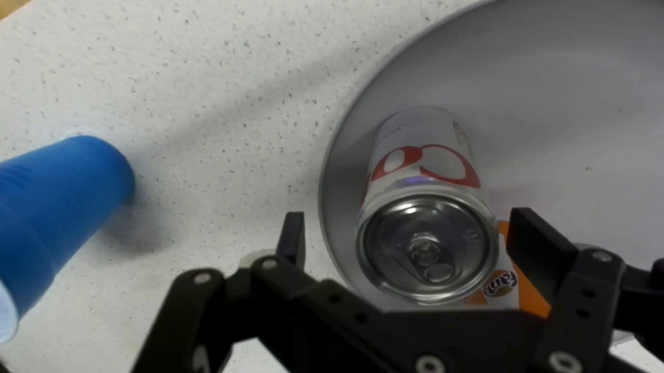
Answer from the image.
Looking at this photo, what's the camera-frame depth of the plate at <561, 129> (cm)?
About 21.9 cm.

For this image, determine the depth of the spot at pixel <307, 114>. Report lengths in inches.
About 9.5 in.

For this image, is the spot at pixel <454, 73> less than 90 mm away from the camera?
No.

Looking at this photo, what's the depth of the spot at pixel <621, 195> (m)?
About 0.233 m.

